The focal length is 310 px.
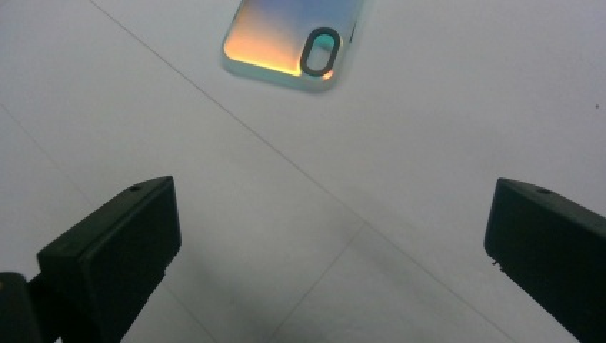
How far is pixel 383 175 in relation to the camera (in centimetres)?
16.8

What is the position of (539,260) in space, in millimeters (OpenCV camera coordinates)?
(57, 22, 75)

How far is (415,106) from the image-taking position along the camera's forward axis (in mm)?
179

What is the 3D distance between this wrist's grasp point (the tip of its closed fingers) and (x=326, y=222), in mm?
55

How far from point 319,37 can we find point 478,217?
13.4cm

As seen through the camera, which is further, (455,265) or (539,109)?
(539,109)

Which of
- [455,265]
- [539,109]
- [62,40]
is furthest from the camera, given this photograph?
[62,40]

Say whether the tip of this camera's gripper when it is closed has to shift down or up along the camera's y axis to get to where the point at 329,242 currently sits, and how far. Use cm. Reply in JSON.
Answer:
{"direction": "down", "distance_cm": 3.0}

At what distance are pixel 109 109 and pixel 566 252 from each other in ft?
0.751

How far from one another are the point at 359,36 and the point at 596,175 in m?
0.150

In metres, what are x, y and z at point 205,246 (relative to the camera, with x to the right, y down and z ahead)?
(-0.052, 0.040, 0.165)

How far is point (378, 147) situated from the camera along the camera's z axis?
173mm

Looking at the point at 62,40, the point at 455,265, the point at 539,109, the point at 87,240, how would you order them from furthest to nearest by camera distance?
the point at 62,40 → the point at 539,109 → the point at 455,265 → the point at 87,240

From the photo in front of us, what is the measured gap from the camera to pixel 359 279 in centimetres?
15.4

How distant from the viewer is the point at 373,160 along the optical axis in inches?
6.74

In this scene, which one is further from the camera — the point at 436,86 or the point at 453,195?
the point at 436,86

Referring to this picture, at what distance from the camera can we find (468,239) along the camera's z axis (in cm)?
15.5

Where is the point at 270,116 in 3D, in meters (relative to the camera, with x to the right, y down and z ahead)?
(-0.019, -0.033, 0.185)

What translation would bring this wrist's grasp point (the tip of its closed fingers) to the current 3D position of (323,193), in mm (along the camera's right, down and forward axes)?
(3, 6, 56)

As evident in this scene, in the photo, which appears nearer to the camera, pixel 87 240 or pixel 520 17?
pixel 87 240

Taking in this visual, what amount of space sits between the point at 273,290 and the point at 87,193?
123 millimetres

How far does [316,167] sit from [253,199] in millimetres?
39

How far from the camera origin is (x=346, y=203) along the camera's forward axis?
165 millimetres

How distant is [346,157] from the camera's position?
173 mm

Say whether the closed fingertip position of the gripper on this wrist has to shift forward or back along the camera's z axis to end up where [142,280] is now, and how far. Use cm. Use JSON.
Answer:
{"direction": "back", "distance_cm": 4.0}

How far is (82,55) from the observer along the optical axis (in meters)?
0.211

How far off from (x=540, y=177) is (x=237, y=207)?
16.1 cm
